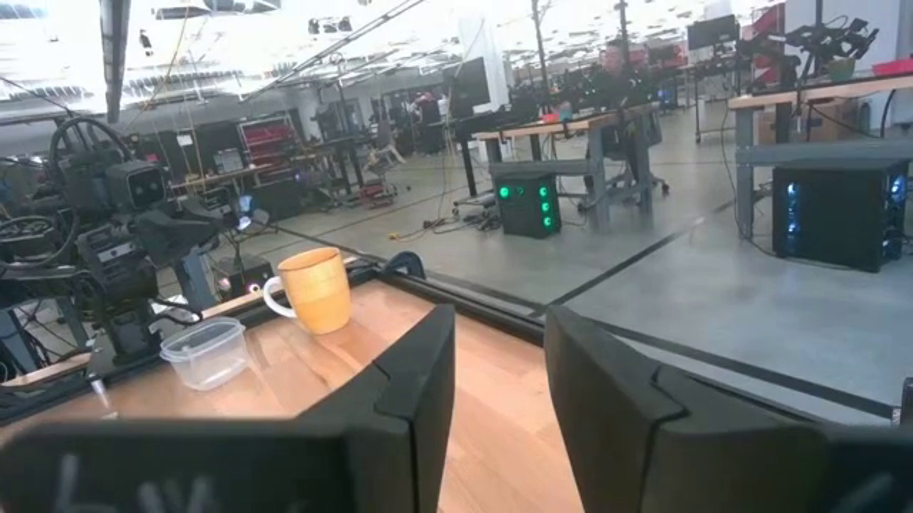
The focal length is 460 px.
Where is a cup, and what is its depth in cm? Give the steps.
Pixel: (311, 278)
Opposite edges: (298, 256), (315, 334)
Size in pixels = sqrt((315 - 298)^2 + (334 - 256)^2) = 80 px
Actual size ≈ 11.0 cm
Depth = focal length * actual size / size in pixels = 460 * 11.0 / 80 = 63.2 cm
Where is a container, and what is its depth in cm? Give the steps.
Pixel: (204, 351)
Opposite edges: (194, 325), (223, 382)
Size in pixels = sqrt((223 - 194)^2 + (382 - 325)^2) = 64 px
Actual size ≈ 8.1 cm
Depth = focal length * actual size / size in pixels = 460 * 8.1 / 64 = 58.2 cm
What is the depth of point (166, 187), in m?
0.574
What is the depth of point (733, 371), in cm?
179.3
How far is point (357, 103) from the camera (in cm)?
530.5
